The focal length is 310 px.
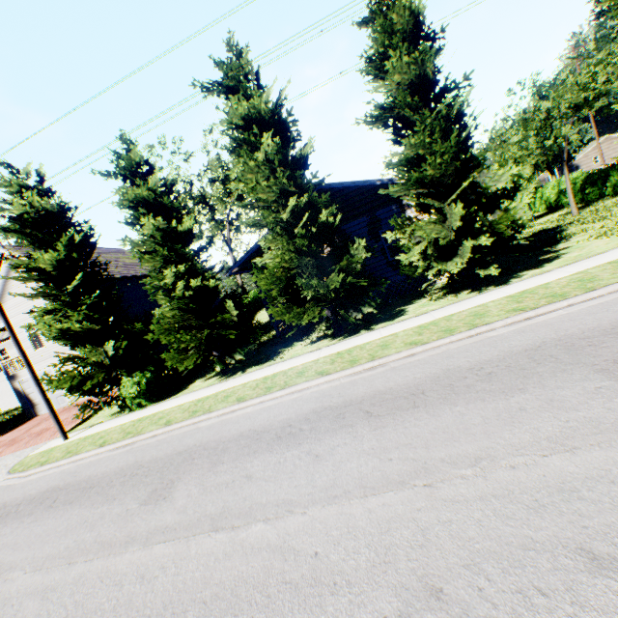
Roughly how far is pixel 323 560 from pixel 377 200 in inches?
582

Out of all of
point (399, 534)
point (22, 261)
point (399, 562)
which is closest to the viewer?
point (399, 562)

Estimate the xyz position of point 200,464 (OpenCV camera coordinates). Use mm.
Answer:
(-2277, 3269, 6477)

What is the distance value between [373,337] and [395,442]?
5.83m

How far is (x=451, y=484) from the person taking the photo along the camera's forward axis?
3.59 meters

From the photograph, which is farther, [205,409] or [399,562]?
[205,409]

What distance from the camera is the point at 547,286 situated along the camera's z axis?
8609 millimetres

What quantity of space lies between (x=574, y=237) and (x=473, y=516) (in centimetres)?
1592

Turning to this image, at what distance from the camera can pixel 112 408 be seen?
16.7 meters

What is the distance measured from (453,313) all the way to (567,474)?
22.4 feet

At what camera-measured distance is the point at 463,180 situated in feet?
35.4

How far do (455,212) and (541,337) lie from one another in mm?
5374

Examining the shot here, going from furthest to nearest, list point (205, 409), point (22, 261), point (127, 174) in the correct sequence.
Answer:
point (22, 261) > point (127, 174) > point (205, 409)

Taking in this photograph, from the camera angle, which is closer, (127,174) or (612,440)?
(612,440)

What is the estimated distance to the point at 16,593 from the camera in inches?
185

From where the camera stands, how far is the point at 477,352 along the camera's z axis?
659cm

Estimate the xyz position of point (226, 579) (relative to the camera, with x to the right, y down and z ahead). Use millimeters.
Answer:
(-938, 3077, 3510)

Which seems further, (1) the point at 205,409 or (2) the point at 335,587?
(1) the point at 205,409

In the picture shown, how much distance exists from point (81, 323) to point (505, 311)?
16528 millimetres

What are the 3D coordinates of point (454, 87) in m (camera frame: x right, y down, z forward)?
(4.82, -7.35, 10.25)

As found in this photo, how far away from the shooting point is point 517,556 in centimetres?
262

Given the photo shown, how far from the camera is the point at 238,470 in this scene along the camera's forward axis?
5.66 m

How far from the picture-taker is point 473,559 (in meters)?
2.73
